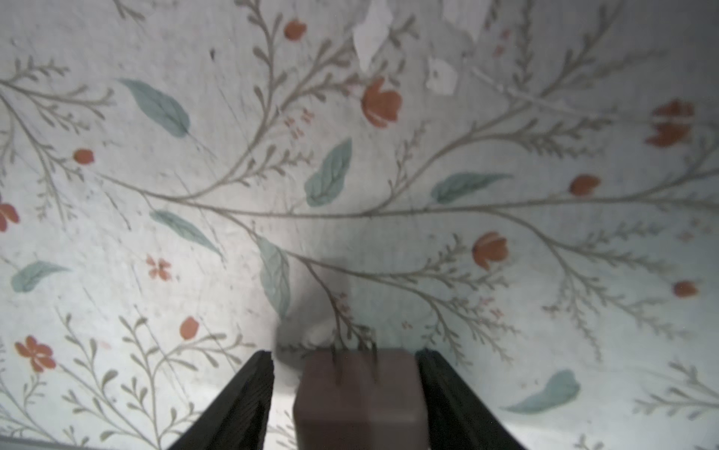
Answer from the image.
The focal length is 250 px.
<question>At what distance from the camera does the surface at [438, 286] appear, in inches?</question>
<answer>about 3.5 inches</answer>
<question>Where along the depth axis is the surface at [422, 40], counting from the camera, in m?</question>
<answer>about 0.073 meters</answer>
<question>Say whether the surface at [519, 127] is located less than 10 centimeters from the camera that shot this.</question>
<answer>yes</answer>
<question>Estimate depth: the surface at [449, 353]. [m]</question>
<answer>about 0.095 meters</answer>
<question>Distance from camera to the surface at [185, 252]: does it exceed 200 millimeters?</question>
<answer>no</answer>
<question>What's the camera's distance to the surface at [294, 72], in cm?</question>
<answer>about 7.9 centimeters</answer>
